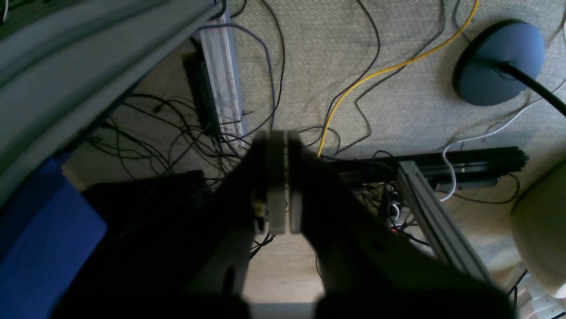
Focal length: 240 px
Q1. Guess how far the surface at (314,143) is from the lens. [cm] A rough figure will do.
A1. 76 cm

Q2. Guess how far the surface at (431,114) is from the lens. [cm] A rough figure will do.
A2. 69 cm

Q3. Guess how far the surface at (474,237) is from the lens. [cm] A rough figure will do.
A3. 108 cm

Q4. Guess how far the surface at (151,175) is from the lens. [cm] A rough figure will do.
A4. 83 cm

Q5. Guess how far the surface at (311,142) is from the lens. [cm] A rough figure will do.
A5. 75 cm

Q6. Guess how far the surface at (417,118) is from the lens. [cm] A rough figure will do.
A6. 70 cm

